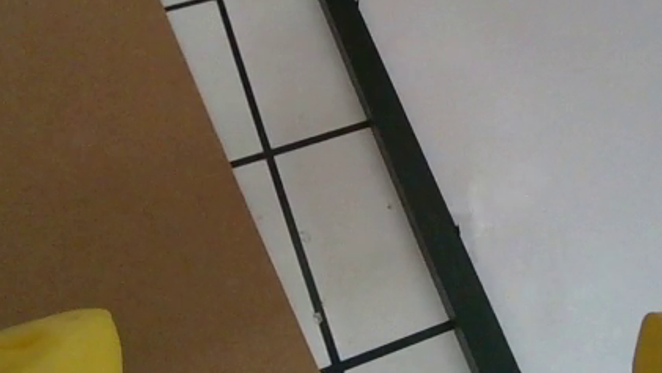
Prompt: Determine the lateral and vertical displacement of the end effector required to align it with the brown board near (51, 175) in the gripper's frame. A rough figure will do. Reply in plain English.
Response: To center the brown board near (51, 175) on the tool axis, the gripper moves 15 centimetres left and 8 centimetres down.

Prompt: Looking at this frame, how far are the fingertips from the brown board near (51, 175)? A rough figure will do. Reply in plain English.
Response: From the fingertips, the distance to the brown board near (51, 175) comes to 24 centimetres.

